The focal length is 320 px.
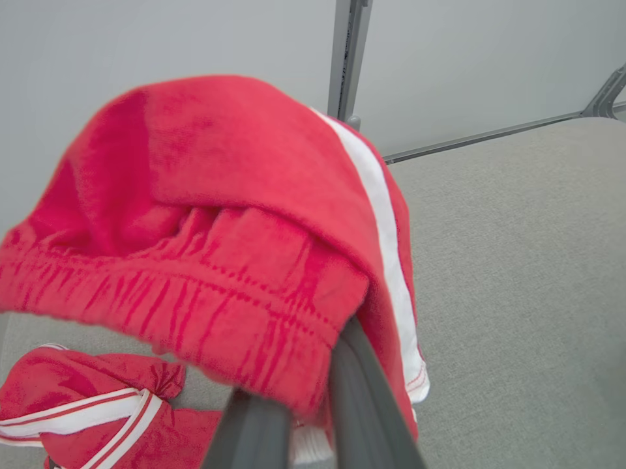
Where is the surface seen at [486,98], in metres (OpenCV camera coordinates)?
(0.469, -0.368, 0.844)

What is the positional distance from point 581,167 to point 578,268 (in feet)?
0.701

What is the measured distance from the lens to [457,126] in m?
0.898

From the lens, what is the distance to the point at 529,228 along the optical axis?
1.378ft

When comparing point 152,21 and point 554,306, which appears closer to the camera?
point 554,306

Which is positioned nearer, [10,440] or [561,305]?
[10,440]

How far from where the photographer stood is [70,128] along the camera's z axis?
0.530 metres

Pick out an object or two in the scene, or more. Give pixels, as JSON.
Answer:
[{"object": "waistband", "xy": [179, 306]}]

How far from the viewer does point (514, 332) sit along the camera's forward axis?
0.340 m

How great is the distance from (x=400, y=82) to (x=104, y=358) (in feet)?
2.379

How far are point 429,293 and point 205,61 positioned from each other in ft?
1.643

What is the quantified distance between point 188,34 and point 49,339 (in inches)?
17.98

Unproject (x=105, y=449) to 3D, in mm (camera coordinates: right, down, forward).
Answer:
(-153, 159, 234)

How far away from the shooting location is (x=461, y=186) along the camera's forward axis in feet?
1.529

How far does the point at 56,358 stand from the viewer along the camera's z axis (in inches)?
11.09

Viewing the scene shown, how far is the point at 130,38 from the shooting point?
0.458 meters

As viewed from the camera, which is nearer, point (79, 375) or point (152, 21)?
point (79, 375)

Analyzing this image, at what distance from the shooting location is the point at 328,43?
1.896ft
